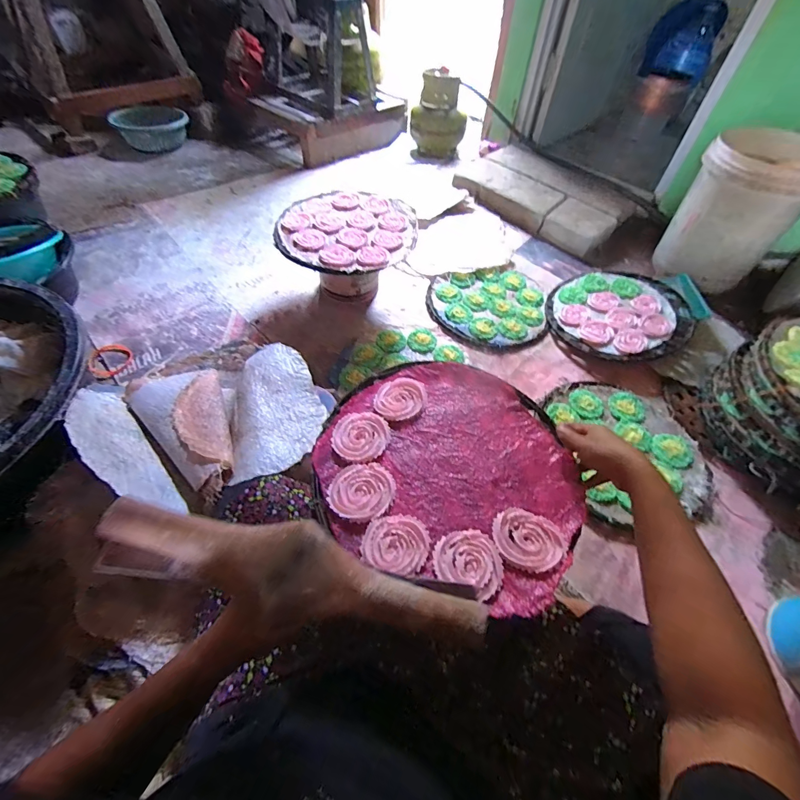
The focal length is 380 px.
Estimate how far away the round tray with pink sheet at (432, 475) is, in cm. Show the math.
Edge pixels: (324, 426), (581, 530)
Actual span: about 39.3 cm
Span in the image = sqrt((581 - 324)^2 + (530 - 426)^2) = 277 px
Distance = focal length * actual span / span in the image = 380 * 39.3 / 277 = 53.9 cm
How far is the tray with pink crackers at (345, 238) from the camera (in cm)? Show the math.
Edge pixels: (274, 228), (418, 235)
Actual span: about 37.2 cm
Span in the image = sqrt((418 - 274)^2 + (235 - 228)^2) = 144 px
Distance = focal length * actual span / span in the image = 380 * 37.2 / 144 = 98.2 cm
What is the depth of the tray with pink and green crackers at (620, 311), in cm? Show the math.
Edge pixels: (545, 311), (695, 322)
Actual span: about 42.7 cm
Span in the image = sqrt((695 - 545)^2 + (322 - 311)^2) = 150 px
Distance = focal length * actual span / span in the image = 380 * 42.7 / 150 = 108.2 cm
